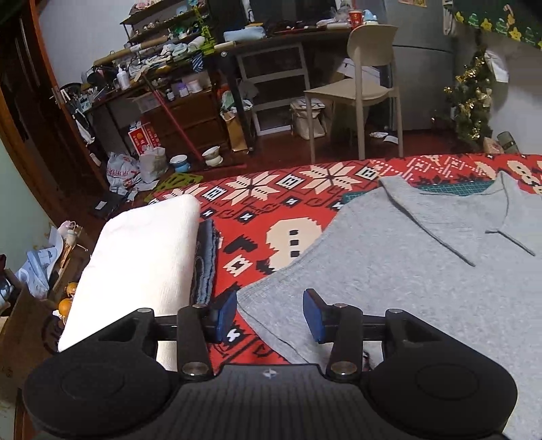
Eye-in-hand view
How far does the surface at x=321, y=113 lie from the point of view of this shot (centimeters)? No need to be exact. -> 152 centimeters
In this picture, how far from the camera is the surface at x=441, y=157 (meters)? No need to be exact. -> 0.38 meters
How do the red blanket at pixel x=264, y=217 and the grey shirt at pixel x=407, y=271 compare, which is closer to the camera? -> the grey shirt
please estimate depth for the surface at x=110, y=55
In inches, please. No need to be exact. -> 47 inches
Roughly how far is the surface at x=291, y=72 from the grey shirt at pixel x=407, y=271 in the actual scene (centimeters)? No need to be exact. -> 171 centimeters
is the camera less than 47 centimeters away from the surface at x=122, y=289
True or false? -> true
